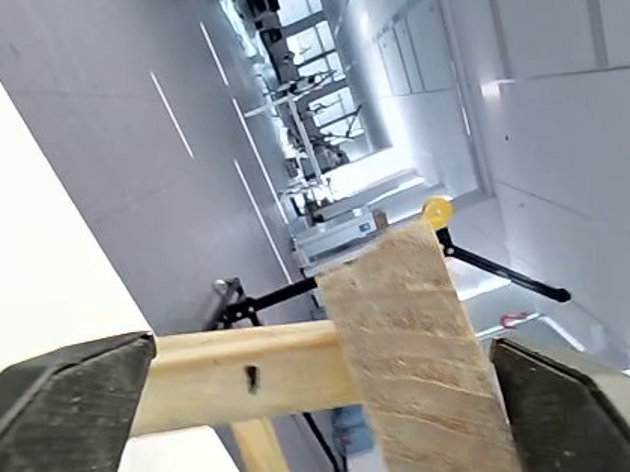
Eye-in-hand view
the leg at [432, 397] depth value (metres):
0.087
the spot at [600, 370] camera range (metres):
0.067
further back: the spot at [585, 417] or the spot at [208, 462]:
spot at [208, 462]
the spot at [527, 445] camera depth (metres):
0.075
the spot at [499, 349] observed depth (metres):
0.086
